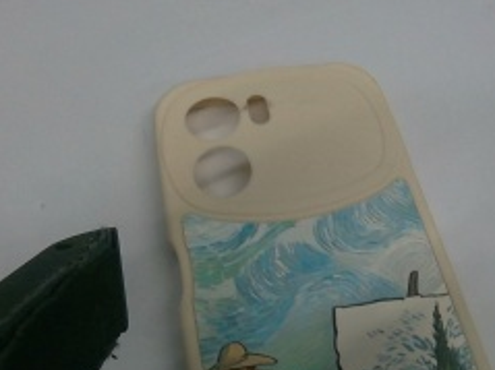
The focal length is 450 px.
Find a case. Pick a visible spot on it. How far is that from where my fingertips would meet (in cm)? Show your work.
Where the fingertips would meet: pixel (340, 244), depth ≈ 11.4 cm
Case: pixel (319, 309), depth ≈ 12.7 cm
Ahead = object depth - fingertip depth = 12.7 - 11.4 = 1.3 cm
Right of the fingertips ≈ -0.5 cm
Down from the fingertips ≈ 1.9 cm
Straight-line distance = sqrt(ahead^2 + right^2 + down^2) = sqrt(1.3^2 + (-0.5)^2 + 1.9^2) = 2.4 cm
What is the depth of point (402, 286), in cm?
13.2
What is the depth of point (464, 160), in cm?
16.9
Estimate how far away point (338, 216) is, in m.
0.141
